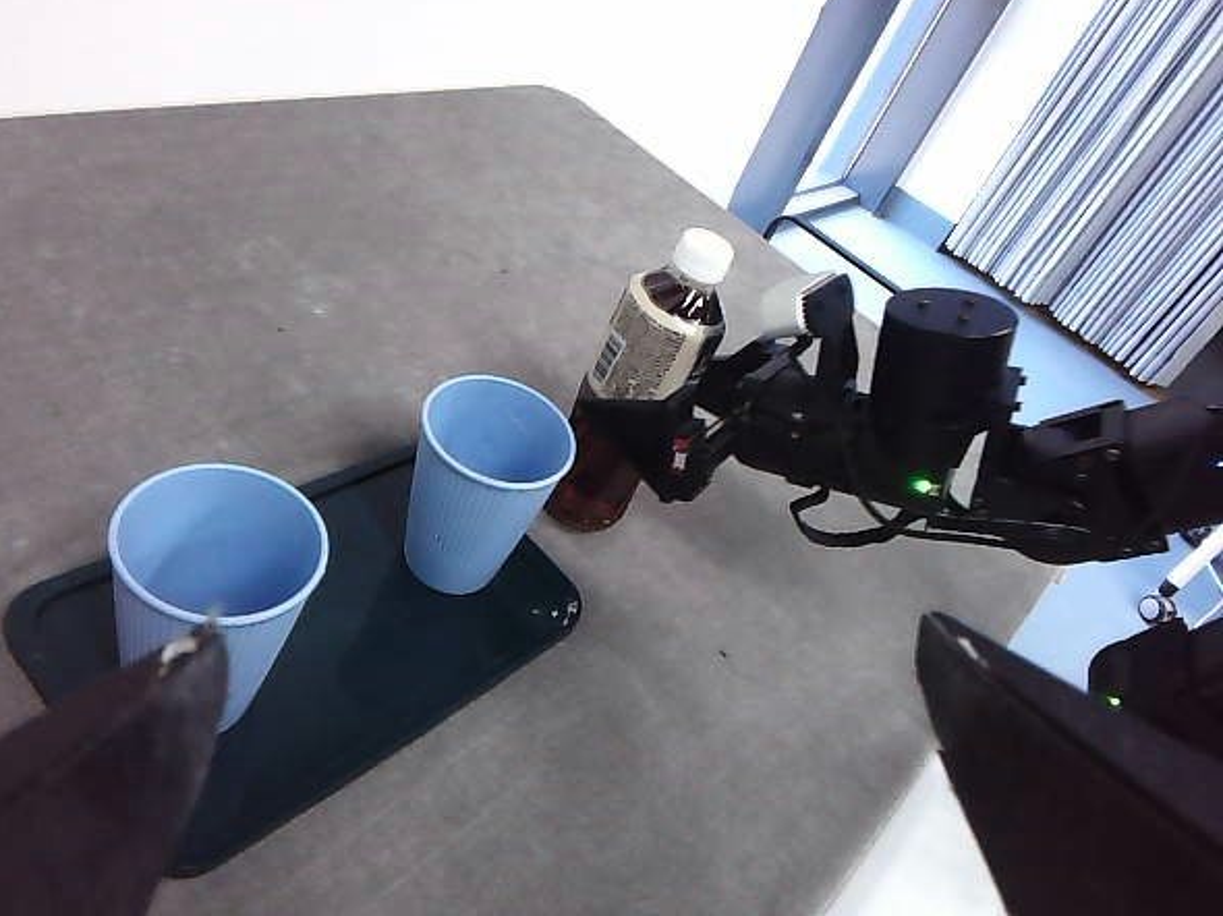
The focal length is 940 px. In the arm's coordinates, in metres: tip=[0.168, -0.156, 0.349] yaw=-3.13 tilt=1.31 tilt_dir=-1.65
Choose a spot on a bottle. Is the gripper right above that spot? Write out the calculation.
Bottle: pixel (668, 324)
Spot straight below the gripper: below the picture
Gap right in the picture ≈ 0.101 m
Gap up in the picture ≈ 0.373 m
Picture right, in the arm's axes = (cos(yaw), sin(yaw)) = (cos(-3.13), sin(-3.13)) = (-1.000, -0.012)
Picture up, in the arm's axes = (-sin(yaw), cos(yaw)) = (0.012, -1.000)
Move = gap right * picture right + gap up * picture up = 0.101 * (-1.000, -0.012) + 0.373 * (0.012, -1.000) = (-0.097, -0.374) m
New position = tip + move = (0.168, -0.156) + (-0.097, -0.374) = (0.071, -0.530) m
Distance to move = sqrt((-0.097)^2 + (-0.374)^2) = 0.386 m
Lined up (within 0.02 m)? 0.386 >= 0.02, so no
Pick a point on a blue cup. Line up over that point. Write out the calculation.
Blue cup: pixel (224, 541)
Spot straight below the gripper: below the picture
Gap right in the picture ≈ -0.092 m
Gap up in the picture ≈ 0.229 m
Picture right, in the arm's axes = (cos(yaw), sin(yaw)) = (cos(-3.13), sin(-3.13)) = (-1.000, -0.012)
Picture up, in the arm's axes = (-sin(yaw), cos(yaw)) = (0.012, -1.000)
Move = gap right * picture right + gap up * picture up = -0.092 * (-1.000, -0.012) + 0.229 * (0.012, -1.000) = (0.095, -0.228) m
New position = tip + move = (0.168, -0.156) + (0.095, -0.228) = (0.263, -0.384) m
Distance to move = sqrt(0.095^2 + (-0.228)^2) = 0.247 m
Lined up before the move (within 0.02 m)? 0.247 >= 0.02, so no
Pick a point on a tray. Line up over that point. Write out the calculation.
Tray: pixel (386, 655)
Spot straight below the gripper: below the picture
Gap right in the picture ≈ -0.007 m
Gap up in the picture ≈ 0.244 m
Picture right, in the arm's axes = (cos(yaw), sin(yaw)) = (cos(-3.13), sin(-3.13)) = (-1.000, -0.012)
Picture up, in the arm's axes = (-sin(yaw), cos(yaw)) = (0.012, -1.000)
Move = gap right * picture right + gap up * picture up = -0.007 * (-1.000, -0.012) + 0.244 * (0.012, -1.000) = (0.010, -0.244) m
New position = tip + move = (0.168, -0.156) + (0.010, -0.244) = (0.178, -0.400) m
Distance to move = sqrt(0.010^2 + (-0.244)^2) = 0.244 m
Lined up before the move (within 0.02 m)? 0.244 >= 0.02, so no
